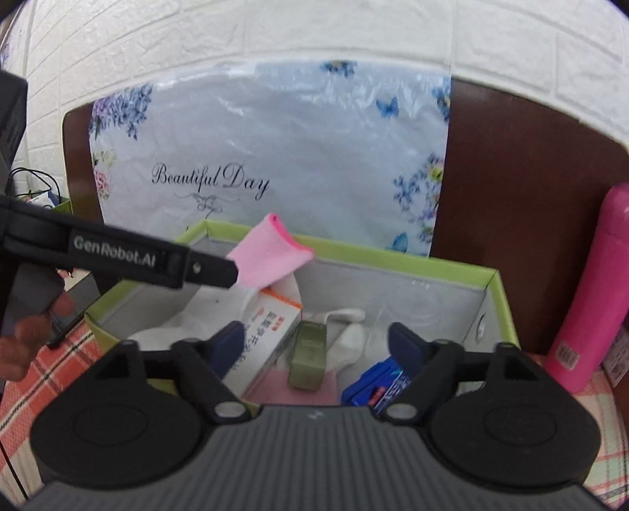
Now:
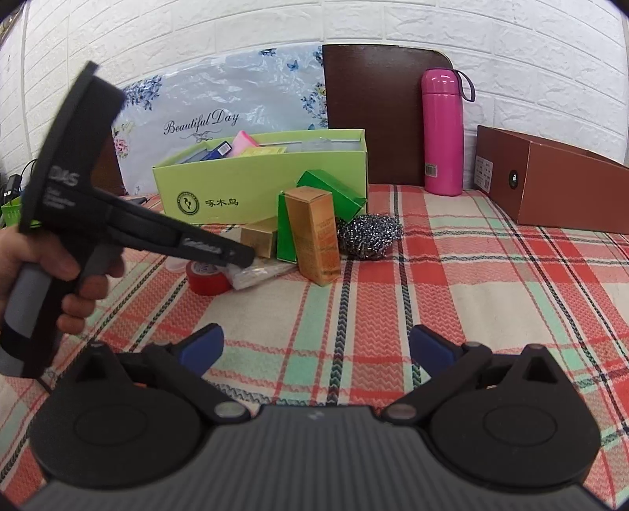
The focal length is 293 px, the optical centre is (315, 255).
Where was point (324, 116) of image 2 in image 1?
[430, 223]
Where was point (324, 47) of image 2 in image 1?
[454, 84]
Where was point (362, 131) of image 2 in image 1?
[493, 274]
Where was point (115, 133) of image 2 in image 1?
[94, 161]
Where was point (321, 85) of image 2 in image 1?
[438, 160]
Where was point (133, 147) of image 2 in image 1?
[115, 188]
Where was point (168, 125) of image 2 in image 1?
[158, 170]
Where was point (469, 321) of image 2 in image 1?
out of view
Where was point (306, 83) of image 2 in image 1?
[409, 149]
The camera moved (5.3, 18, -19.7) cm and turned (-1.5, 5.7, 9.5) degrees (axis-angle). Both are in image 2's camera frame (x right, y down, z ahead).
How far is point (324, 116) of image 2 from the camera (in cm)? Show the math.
Match in image 1: (430, 223)
Lens distortion: too large to triangulate
Estimated depth ≈ 44.0 cm
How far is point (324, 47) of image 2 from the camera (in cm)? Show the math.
Match in image 1: (454, 84)
Lens distortion: too large to triangulate
Estimated depth ≈ 38.3 cm
